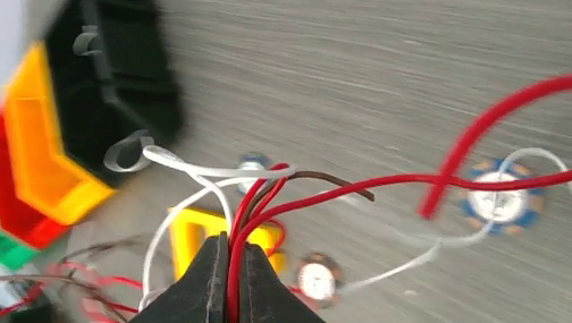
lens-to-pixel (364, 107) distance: 32.6 cm
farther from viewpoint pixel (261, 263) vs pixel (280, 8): pixel (280, 8)
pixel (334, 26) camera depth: 34.2 cm
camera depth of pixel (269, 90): 38.4 cm
